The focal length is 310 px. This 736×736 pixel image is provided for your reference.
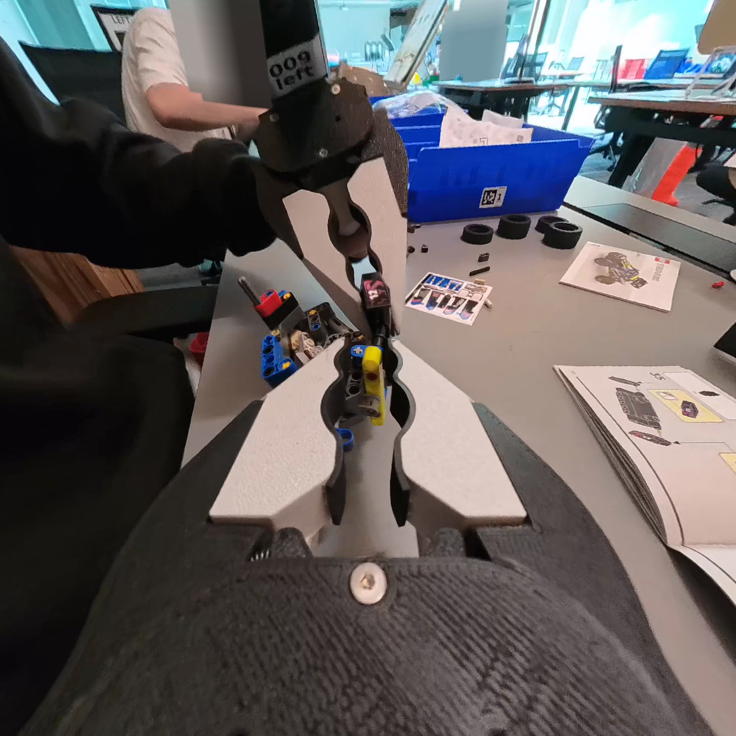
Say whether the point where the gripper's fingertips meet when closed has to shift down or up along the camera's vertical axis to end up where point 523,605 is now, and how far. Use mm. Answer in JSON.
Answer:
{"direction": "down", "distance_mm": 51}

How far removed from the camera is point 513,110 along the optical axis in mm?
2789

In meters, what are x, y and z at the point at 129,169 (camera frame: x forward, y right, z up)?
(0.262, -0.202, 0.168)

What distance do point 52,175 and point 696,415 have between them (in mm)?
513

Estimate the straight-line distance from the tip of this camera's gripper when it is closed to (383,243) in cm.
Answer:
5.9

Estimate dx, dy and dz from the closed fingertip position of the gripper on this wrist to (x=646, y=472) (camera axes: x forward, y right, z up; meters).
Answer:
(0.024, 0.159, -0.074)

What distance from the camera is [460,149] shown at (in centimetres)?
43.5

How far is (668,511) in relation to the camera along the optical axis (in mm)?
164

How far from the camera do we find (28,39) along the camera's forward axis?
317.4 cm

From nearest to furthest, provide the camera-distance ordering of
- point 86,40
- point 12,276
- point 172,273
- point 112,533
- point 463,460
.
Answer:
1. point 463,460
2. point 112,533
3. point 12,276
4. point 172,273
5. point 86,40

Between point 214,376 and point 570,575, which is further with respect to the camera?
point 214,376

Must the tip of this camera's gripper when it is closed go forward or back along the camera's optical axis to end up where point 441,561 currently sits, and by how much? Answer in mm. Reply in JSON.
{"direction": "back", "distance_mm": 100}

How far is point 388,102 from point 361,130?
0.792 metres

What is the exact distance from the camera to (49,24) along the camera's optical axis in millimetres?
3255

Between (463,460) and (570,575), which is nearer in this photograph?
(570,575)

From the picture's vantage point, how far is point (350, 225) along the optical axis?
0.218 metres

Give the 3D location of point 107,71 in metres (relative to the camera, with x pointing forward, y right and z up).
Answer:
(1.054, -0.889, 1.011)

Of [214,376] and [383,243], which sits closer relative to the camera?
[383,243]

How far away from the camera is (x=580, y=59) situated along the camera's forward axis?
4361 millimetres

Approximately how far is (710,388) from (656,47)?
21.416ft

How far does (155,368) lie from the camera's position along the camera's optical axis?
268mm

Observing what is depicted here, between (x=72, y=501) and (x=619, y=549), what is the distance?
0.293 m

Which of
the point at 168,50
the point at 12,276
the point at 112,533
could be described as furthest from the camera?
the point at 168,50

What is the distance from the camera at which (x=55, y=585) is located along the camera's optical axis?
0.474ft

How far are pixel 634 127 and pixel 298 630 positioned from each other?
2.451m

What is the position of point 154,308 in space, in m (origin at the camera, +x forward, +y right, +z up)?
(0.392, -0.271, 0.076)

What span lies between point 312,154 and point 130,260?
25.3 centimetres
